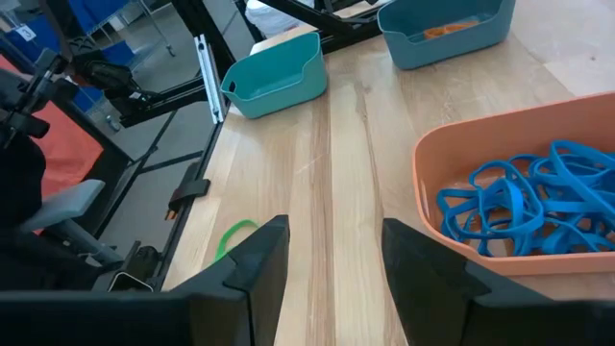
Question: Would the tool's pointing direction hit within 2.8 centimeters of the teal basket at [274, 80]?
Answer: no

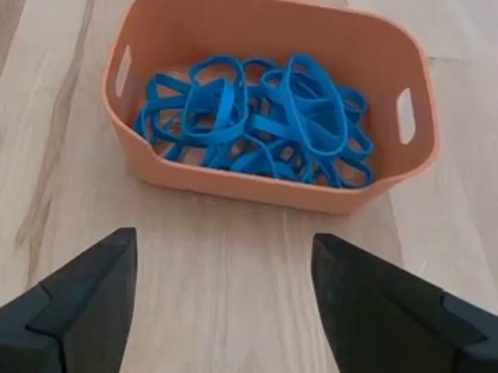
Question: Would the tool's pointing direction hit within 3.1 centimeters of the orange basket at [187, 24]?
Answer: no

